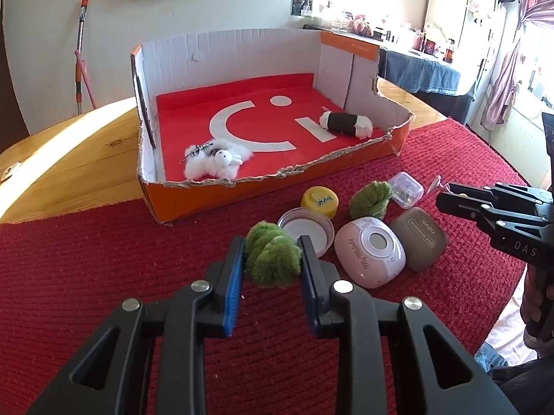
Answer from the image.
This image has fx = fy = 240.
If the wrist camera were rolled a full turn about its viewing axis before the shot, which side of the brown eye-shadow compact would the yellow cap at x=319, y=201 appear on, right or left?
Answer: Left.
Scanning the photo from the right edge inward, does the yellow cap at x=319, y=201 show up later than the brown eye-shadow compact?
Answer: Yes.
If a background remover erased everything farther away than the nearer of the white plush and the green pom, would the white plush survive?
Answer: No.
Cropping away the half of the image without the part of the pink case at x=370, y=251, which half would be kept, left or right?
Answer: Right.
